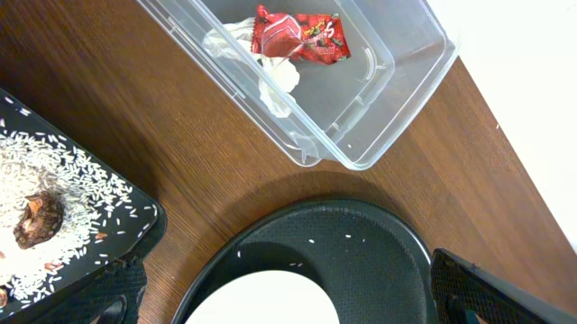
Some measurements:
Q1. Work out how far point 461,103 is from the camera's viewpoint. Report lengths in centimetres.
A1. Its depth is about 43.8 cm.

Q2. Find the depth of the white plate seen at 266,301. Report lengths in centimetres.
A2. Maybe 32.1 cm.

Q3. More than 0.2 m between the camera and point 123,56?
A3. Yes.

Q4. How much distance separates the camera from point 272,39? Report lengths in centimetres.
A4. The camera is 28.2 cm from point 272,39.

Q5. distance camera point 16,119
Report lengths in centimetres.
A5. Maybe 23.9 cm.

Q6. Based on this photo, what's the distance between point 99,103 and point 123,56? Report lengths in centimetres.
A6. I get 4.9 cm.

